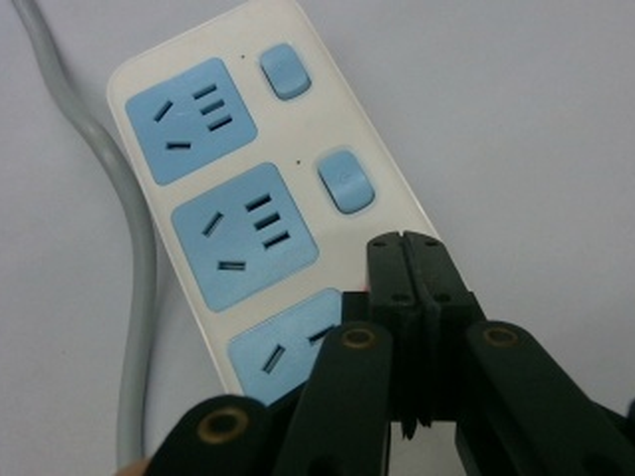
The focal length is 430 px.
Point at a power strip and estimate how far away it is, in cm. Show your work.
Location: (272, 181)
Edges: (166, 247), (382, 143)
Size in the image = √((382 - 166)² + (247 - 143)²) = 240 px
Physical size ≈ 7.0 cm
Depth = focal length · physical size / size in the image = 430 · 7.0 / 240 = 12.5 cm
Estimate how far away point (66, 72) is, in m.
0.175
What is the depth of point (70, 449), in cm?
13.9
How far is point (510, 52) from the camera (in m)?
0.167
